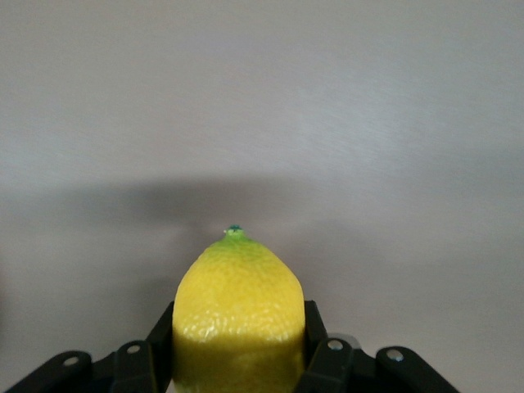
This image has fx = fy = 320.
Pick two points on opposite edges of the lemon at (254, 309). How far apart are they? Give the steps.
Real size ≈ 5.1 cm
Edges: (173, 309), (303, 309)
Size in the image = 303 - 173 = 130 px
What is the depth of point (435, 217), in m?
0.21
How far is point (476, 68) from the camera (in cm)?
20.0
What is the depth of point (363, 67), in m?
0.20
